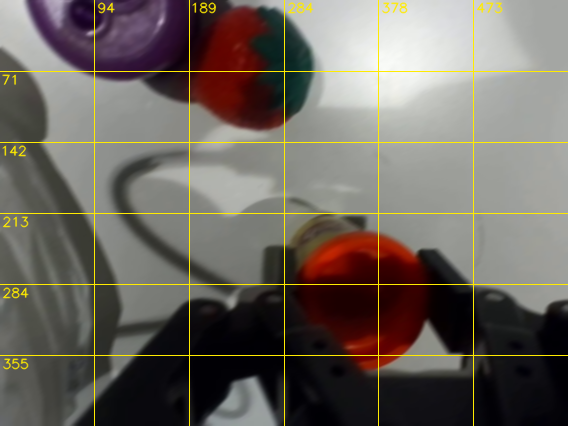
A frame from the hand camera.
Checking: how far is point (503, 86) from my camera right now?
Around 19.9 cm
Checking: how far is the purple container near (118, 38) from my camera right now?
Around 12.2 cm
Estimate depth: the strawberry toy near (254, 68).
Around 14.2 cm
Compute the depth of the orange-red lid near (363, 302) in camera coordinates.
Around 15.4 cm
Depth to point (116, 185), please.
Around 19.6 cm
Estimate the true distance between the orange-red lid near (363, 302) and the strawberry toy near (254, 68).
Around 8.8 cm
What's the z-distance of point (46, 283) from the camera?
Around 17.5 cm
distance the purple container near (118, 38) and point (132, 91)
Around 6.4 cm
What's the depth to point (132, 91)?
Around 18.3 cm
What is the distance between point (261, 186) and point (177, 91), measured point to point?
Around 5.6 cm
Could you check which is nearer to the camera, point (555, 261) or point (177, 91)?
Point (177, 91)
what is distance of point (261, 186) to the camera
Around 20.4 cm
